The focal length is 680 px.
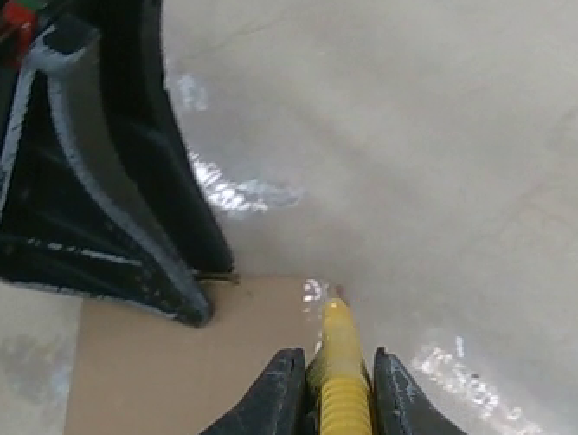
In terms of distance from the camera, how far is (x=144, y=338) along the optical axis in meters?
0.269

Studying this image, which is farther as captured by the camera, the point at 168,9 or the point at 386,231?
the point at 168,9

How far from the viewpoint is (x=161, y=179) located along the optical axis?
25.4 centimetres

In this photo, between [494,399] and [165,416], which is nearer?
[165,416]

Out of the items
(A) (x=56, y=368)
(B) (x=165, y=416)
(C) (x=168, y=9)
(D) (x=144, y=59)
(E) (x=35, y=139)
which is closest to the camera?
(E) (x=35, y=139)

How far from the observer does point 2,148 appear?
205 millimetres

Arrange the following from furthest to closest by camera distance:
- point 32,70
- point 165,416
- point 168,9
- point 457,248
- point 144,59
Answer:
1. point 168,9
2. point 457,248
3. point 165,416
4. point 144,59
5. point 32,70

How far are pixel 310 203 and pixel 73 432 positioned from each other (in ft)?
0.492

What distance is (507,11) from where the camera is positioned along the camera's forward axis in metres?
0.348

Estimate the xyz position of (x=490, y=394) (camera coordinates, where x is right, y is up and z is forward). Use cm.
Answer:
(9.0, -7.8, 29.1)

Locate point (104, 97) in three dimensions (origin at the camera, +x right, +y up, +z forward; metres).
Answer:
(-0.061, 0.039, 0.238)

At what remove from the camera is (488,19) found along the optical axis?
1.144 feet

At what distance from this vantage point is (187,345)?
264mm

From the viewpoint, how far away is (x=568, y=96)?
32.7cm

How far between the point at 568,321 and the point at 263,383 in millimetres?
217

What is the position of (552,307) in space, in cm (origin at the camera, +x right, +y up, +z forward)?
(11.9, -4.1, 29.7)

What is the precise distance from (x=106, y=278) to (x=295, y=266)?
0.106 meters

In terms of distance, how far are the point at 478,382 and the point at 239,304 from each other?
115 mm

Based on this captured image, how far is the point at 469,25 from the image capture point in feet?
1.148

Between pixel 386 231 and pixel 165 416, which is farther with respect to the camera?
pixel 386 231

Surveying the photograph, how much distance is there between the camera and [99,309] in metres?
0.277

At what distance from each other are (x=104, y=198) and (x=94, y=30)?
2.05 inches
